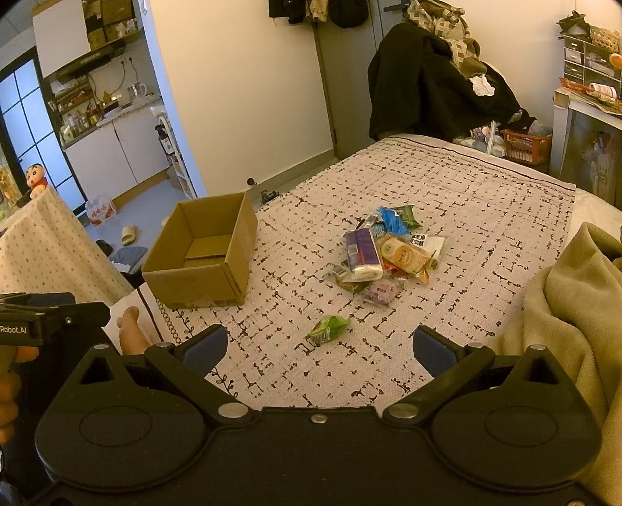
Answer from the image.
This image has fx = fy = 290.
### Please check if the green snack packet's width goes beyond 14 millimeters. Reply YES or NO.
YES.

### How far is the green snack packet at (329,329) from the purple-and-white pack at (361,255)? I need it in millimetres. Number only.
116

